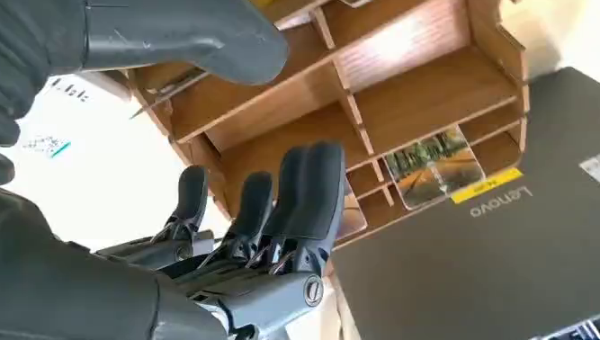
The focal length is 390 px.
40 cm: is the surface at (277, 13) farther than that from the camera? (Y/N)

N

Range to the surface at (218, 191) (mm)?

249 mm

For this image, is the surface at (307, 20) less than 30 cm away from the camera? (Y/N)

Y

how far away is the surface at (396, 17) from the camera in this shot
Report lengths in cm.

20.0 cm

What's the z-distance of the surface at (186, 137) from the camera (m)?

0.209 m

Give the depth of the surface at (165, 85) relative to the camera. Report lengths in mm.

191 mm

